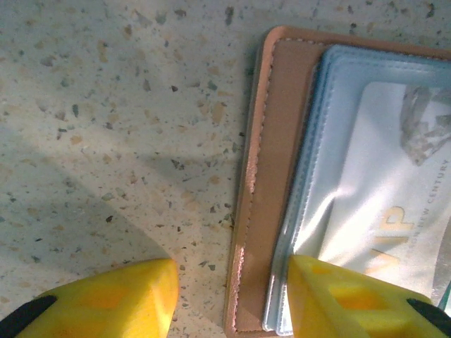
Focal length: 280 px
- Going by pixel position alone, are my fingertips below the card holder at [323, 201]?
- yes
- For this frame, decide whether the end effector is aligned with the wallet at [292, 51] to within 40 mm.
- no
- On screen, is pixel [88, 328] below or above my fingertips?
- below
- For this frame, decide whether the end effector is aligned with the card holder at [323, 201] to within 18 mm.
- no
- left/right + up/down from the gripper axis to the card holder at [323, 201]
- 29 mm right, then 24 mm up
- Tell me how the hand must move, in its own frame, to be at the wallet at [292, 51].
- 16 mm right, then 68 mm up, then 12 mm forward
